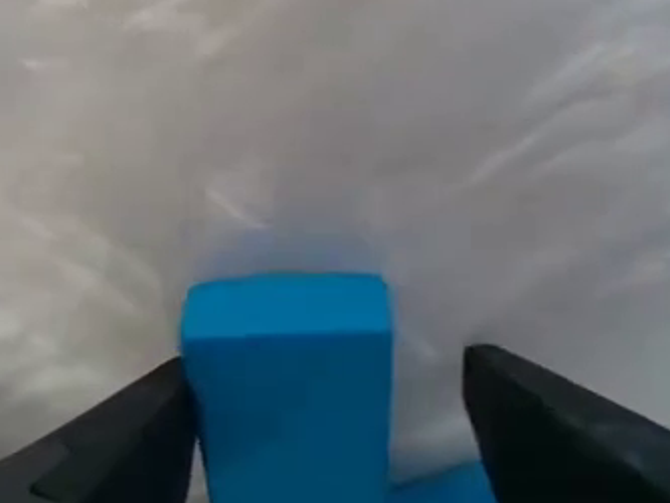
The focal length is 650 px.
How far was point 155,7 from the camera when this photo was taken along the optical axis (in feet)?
0.245

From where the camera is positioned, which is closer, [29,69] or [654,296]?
[29,69]

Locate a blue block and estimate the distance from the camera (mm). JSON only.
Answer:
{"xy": [286, 423], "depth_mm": 89}

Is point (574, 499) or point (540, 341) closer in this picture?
point (574, 499)

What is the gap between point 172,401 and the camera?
0.082 meters

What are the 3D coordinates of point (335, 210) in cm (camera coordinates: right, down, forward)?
(0.0, -0.6, 9.0)

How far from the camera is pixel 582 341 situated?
0.104 m

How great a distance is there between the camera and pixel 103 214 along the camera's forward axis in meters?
0.088

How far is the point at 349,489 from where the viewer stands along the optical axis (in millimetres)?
95

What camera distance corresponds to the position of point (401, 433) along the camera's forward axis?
0.112m

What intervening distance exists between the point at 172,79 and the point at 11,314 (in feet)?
0.155

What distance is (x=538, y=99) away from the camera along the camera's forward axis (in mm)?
83

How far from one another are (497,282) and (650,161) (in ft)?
0.081

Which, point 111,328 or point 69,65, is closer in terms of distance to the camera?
point 69,65

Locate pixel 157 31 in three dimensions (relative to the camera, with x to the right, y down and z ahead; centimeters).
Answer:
(-2.1, -2.6, 7.6)

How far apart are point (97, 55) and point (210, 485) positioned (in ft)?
0.203

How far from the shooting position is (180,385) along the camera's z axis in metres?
0.086
